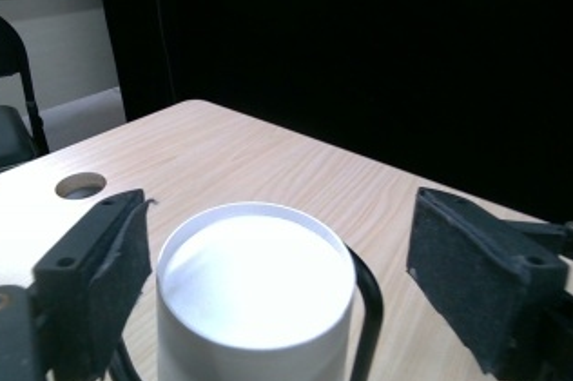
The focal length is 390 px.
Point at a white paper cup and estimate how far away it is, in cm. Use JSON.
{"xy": [256, 274], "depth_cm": 11.6}
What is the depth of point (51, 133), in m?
1.436
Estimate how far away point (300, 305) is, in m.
0.101
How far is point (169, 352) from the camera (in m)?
0.090
